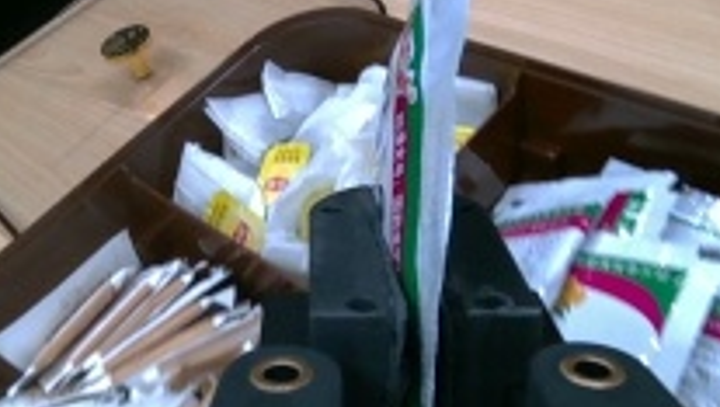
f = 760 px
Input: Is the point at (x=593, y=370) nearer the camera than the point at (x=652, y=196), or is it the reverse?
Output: The point at (x=593, y=370)
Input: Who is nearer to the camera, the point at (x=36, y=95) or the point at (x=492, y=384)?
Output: The point at (x=492, y=384)
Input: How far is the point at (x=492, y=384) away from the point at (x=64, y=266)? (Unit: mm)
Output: About 270 mm
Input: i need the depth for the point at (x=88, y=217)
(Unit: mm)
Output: About 317 mm
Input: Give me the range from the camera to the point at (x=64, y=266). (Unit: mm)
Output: About 310 mm
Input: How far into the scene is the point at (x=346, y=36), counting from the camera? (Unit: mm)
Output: About 363 mm
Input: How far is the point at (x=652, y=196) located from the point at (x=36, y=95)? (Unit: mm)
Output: About 390 mm
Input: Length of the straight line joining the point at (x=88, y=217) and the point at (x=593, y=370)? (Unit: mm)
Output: About 281 mm
